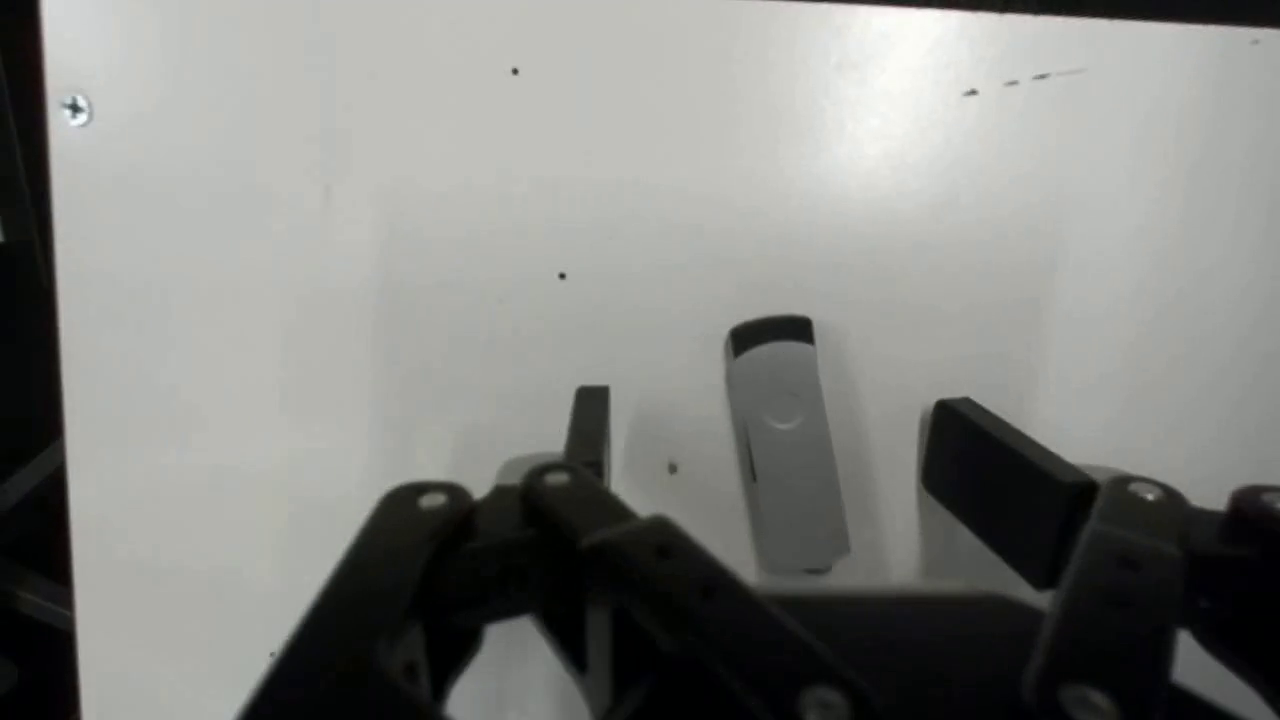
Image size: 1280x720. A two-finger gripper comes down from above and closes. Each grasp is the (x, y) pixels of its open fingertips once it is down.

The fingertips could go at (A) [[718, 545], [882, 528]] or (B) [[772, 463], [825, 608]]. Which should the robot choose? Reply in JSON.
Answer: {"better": "A", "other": "finger_hits_object"}

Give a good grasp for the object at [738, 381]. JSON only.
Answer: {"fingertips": [[689, 452], [885, 432]]}

